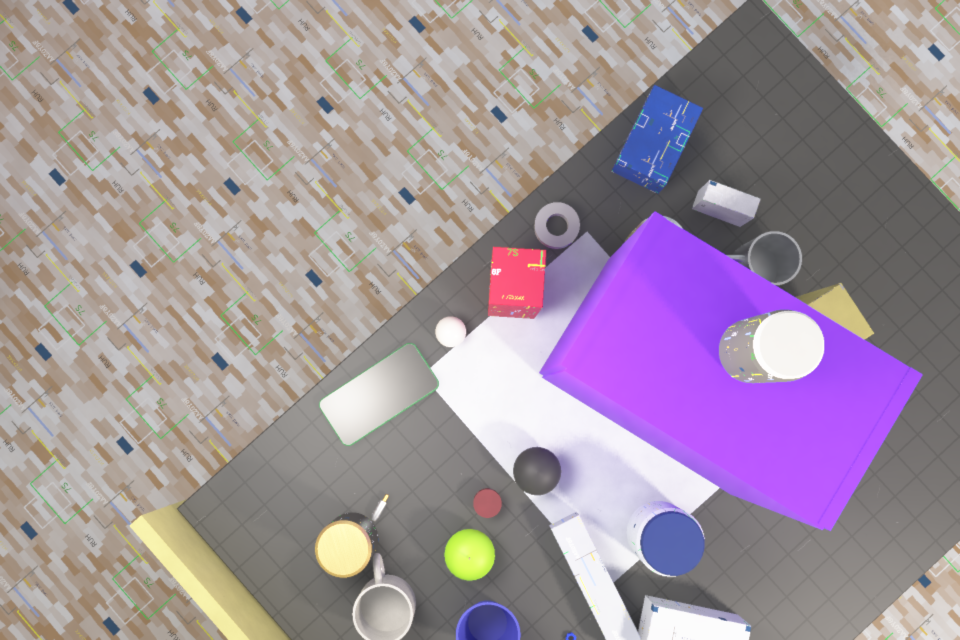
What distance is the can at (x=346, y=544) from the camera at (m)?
From the viewpoint of this photo, the can at (x=346, y=544) is 1.46 metres away.

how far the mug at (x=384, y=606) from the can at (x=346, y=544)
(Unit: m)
The estimated distance from the can at (x=346, y=544) to the mug at (x=384, y=606) is 0.15 metres.

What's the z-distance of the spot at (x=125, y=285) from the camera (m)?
The spot at (x=125, y=285) sits 2.52 metres from the camera.

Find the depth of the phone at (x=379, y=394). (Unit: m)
The distance between the camera and the phone at (x=379, y=394) comes out to 1.58 metres.

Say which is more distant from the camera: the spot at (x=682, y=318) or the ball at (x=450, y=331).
Of the spot at (x=682, y=318) and the ball at (x=450, y=331), the one sitting further away is the ball at (x=450, y=331).

